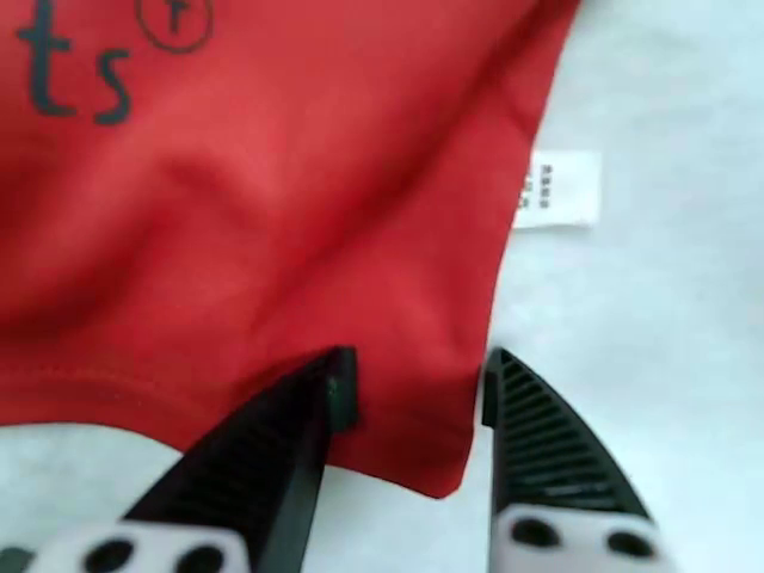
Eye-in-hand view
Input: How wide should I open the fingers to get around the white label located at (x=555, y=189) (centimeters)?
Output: 1.6 centimeters
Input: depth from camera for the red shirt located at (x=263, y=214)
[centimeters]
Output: 11.5 centimeters
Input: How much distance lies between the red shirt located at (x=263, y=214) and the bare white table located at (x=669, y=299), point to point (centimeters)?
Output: 8.9 centimeters
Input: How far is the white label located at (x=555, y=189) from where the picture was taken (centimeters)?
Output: 11.2 centimeters
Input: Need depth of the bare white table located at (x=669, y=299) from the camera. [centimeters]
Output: 11.7 centimeters
